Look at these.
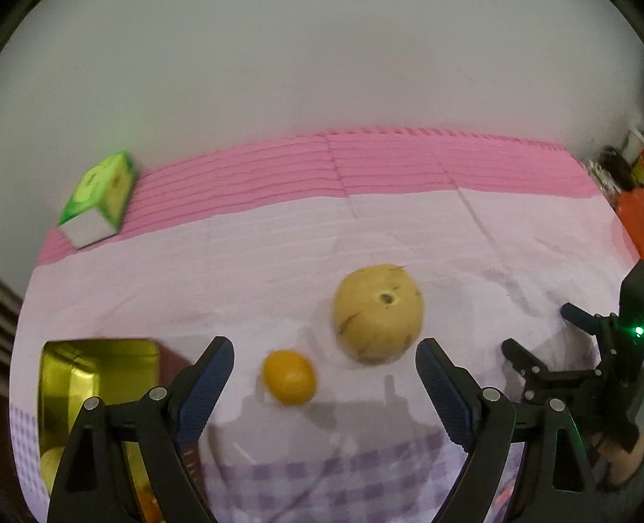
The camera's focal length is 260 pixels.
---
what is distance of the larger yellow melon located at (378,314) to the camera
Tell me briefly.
6.1 inches, roughly.
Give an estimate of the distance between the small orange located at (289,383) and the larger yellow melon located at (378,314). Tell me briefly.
Around 2.7 inches.
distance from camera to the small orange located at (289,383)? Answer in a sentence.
The camera is 5.8 inches from the small orange located at (289,383).
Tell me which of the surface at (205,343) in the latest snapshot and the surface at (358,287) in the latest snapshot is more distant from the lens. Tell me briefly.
Probably the surface at (205,343) in the latest snapshot.
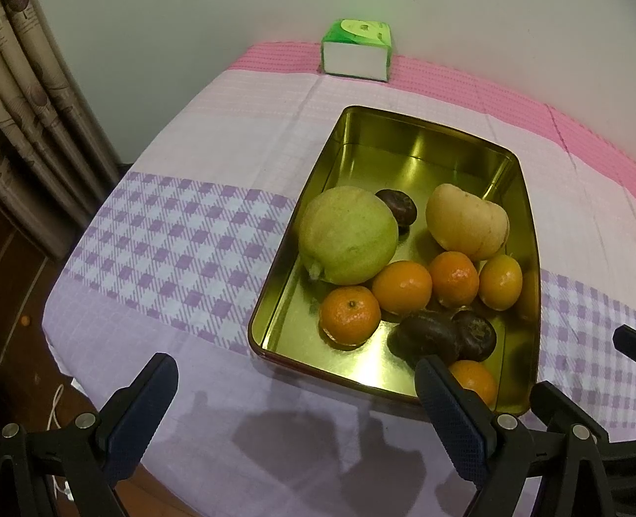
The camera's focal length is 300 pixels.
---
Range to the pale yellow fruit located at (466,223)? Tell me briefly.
Roughly 7.4 inches from the viewpoint.
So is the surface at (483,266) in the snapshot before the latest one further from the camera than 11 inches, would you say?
Nope.
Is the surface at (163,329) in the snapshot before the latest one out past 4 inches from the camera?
Yep.
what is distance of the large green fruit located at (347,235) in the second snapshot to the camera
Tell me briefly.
Looks like 6.8 inches.
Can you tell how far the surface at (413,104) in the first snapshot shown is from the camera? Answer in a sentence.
Its depth is about 13.0 inches.
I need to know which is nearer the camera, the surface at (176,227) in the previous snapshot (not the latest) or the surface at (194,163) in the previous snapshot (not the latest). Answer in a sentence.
The surface at (176,227) in the previous snapshot (not the latest) is the nearer one.
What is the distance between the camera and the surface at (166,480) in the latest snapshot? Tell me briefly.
Estimated at 5.7 inches.
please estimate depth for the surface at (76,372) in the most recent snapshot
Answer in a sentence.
The surface at (76,372) in the most recent snapshot sits about 7.0 inches away.
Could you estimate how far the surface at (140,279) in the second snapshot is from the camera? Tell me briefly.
Estimated at 8.7 inches.
